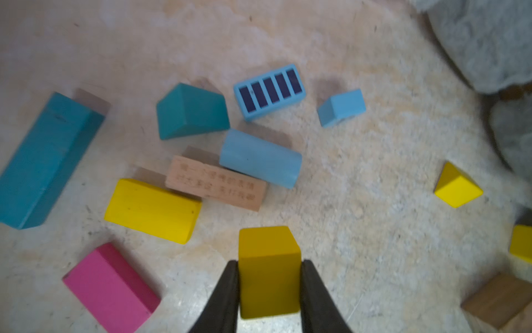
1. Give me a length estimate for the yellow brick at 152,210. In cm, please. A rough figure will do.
6cm
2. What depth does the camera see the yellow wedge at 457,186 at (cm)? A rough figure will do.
18cm
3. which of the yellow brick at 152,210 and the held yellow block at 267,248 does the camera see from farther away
The yellow brick
